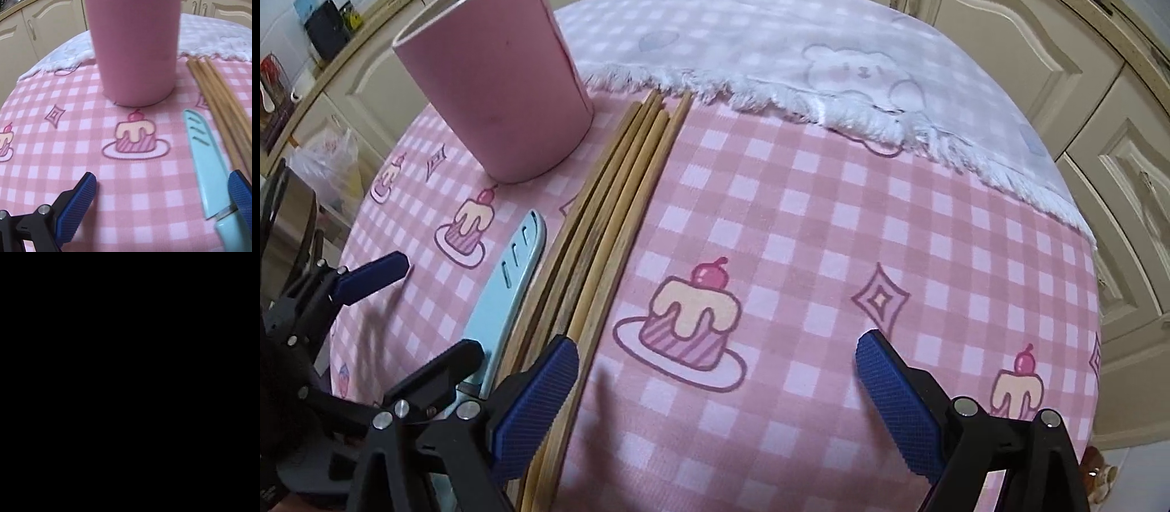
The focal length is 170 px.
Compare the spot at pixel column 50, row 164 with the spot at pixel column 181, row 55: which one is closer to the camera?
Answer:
The spot at pixel column 50, row 164.
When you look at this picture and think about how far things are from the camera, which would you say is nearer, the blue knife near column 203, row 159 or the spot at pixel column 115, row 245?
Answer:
The spot at pixel column 115, row 245.
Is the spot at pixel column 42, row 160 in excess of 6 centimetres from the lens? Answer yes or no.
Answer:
Yes.
